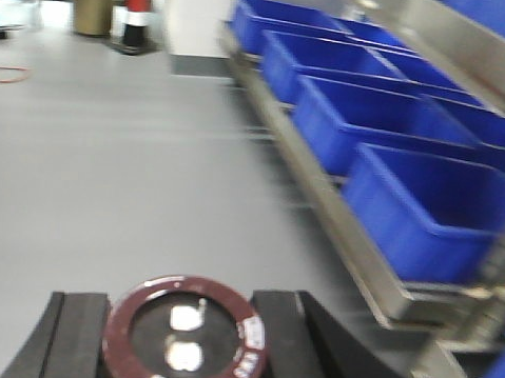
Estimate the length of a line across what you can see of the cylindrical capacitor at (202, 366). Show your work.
Actual size ≈ 3.1 cm
Edge pixels: (105, 366), (264, 366)
Apparent size = 264 − 105 = 159 px
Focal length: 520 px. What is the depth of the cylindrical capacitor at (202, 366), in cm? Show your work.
Distance from the camera = focal length × actual size / apparent size = 520 × 3.1 / 159 = 10.1 cm
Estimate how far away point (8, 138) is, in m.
2.131
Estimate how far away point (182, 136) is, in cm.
229.3
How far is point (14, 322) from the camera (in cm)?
138.5
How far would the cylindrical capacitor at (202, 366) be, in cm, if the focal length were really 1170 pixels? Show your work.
Distance from the camera = focal length × actual size / apparent size = 1170 × 3.1 / 159 = 22.8 cm
